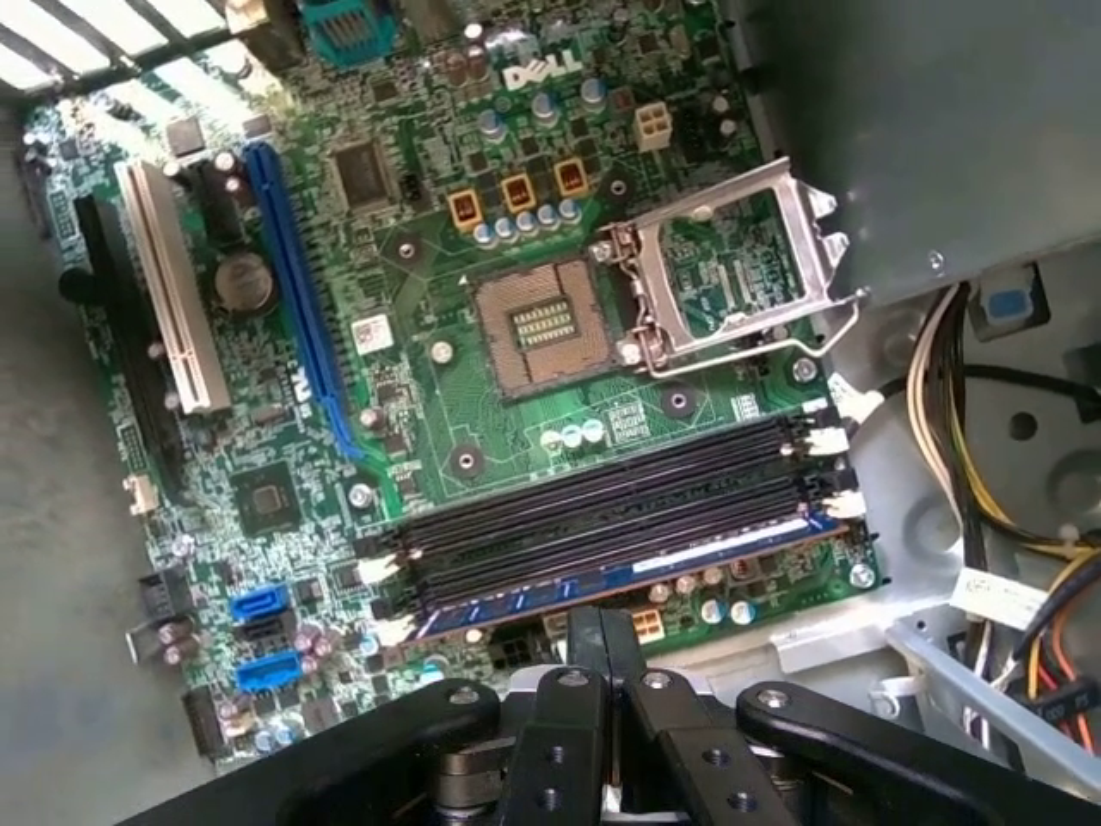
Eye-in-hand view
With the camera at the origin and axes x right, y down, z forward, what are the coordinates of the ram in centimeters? (2.0, 4.7, 19.9)
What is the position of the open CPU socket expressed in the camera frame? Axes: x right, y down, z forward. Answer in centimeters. (-0.3, -3.1, 23.0)
